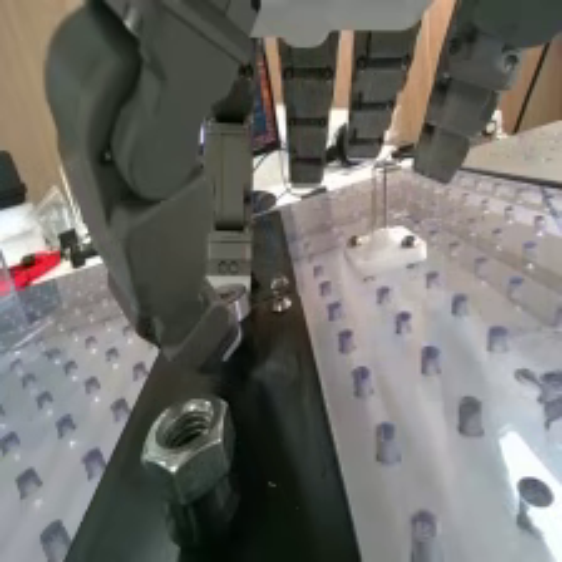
<question>depth from camera for the surface at x=48, y=124
A rough figure will do.</question>
<answer>roughly 2459 mm</answer>
<question>depth from camera for the black strip at pixel x=282, y=470
A rough figure will do.</question>
<answer>roughly 87 mm</answer>
<question>depth from camera for the bearing at pixel x=234, y=299
A rough figure will do.</question>
<answer>roughly 140 mm</answer>
